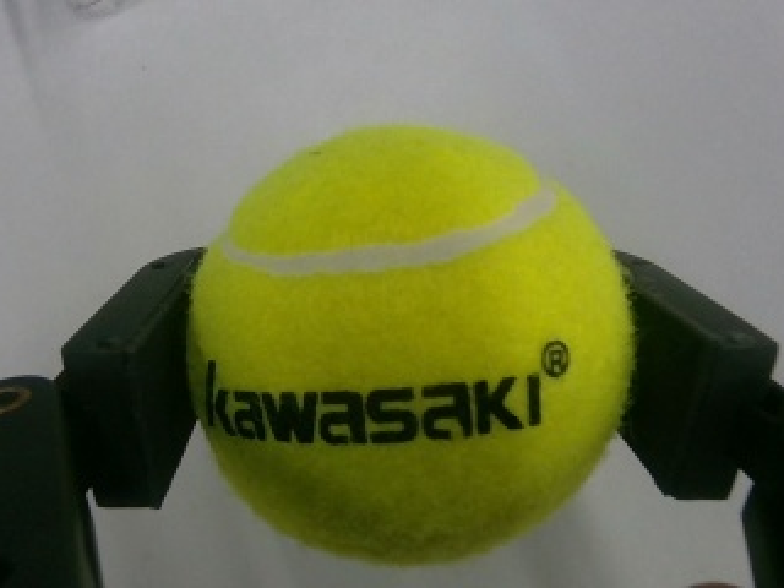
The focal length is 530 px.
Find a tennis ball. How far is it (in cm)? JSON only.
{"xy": [410, 336], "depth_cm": 6.6}
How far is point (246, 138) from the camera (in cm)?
17.1
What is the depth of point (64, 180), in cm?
17.7
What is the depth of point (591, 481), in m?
0.138
